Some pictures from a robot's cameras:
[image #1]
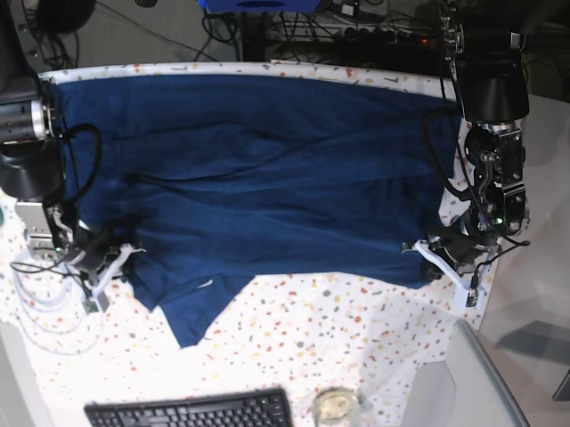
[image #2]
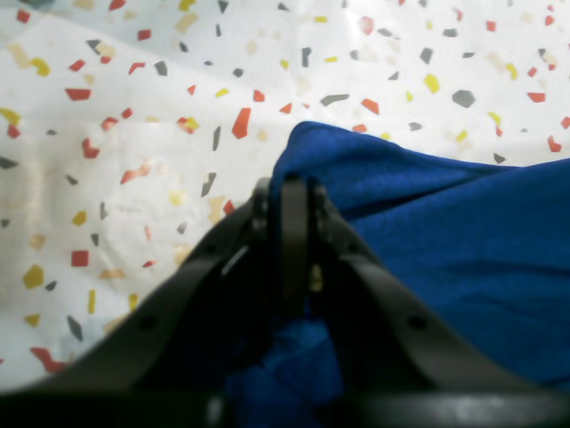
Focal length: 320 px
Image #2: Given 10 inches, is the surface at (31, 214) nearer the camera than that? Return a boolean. True
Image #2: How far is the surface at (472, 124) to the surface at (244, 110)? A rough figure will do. 6 inches
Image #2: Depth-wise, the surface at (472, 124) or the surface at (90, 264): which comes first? The surface at (90, 264)
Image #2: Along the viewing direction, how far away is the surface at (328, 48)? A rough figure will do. 9 inches
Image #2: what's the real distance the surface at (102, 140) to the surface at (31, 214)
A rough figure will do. 2 inches
